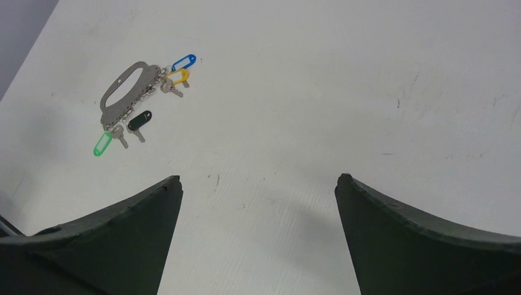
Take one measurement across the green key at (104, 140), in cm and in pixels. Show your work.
True size ≈ 5.0 cm
Edges: (95, 155), (110, 132)
Apparent size = sqrt((110 - 95)^2 + (155 - 132)^2) = 27 px
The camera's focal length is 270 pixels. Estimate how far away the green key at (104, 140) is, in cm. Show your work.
Depth = focal length * true size / apparent size = 270 * 5.0 / 27 = 50.0 cm
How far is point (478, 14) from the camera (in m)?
0.338
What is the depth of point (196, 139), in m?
0.420
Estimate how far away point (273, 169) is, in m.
0.368
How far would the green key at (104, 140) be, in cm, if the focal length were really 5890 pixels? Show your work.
Depth = focal length * true size / apparent size = 5890 * 5.0 / 27 = 1090.7 cm
